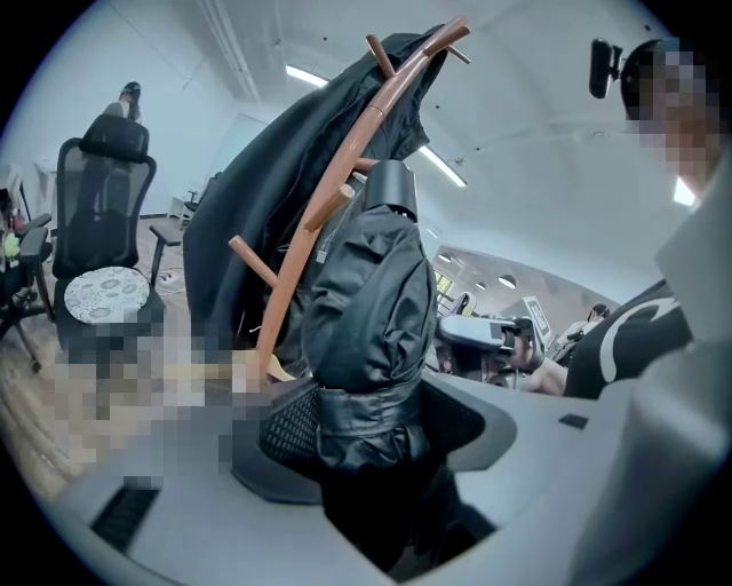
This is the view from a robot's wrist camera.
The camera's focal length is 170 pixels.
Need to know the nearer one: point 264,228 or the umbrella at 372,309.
Going with the umbrella at 372,309.
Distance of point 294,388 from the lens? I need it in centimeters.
Depth: 8.1 centimeters.
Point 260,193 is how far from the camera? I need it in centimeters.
Somewhere near 22.8 centimeters.
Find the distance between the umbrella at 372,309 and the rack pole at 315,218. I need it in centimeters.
That's roughly 17.2 centimeters.
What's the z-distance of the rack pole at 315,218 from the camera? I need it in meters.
The rack pole at 315,218 sits about 0.208 meters away.
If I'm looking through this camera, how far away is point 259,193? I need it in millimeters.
It's about 228 millimeters away.
